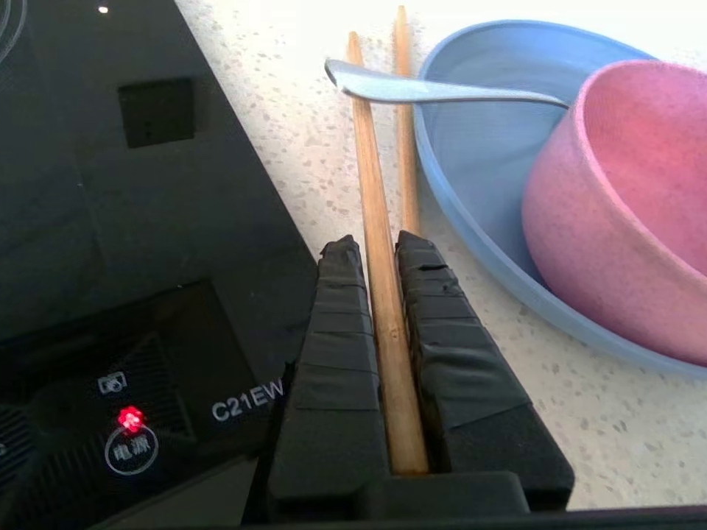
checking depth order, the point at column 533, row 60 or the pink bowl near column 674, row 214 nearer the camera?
the pink bowl near column 674, row 214
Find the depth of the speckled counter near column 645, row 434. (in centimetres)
15.7cm
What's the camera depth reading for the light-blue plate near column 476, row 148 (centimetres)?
21.8cm
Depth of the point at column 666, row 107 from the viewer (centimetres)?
19.3cm
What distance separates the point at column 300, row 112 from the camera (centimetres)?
20.8cm
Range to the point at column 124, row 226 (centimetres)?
15.3cm
